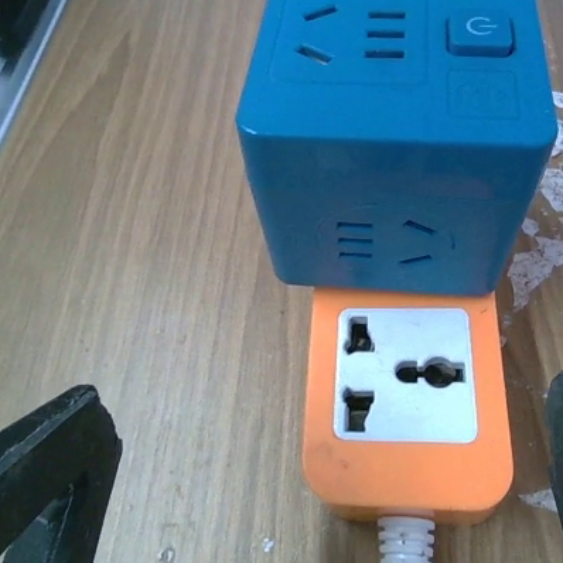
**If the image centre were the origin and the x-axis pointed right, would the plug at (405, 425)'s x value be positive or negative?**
positive

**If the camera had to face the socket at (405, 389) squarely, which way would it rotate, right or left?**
right

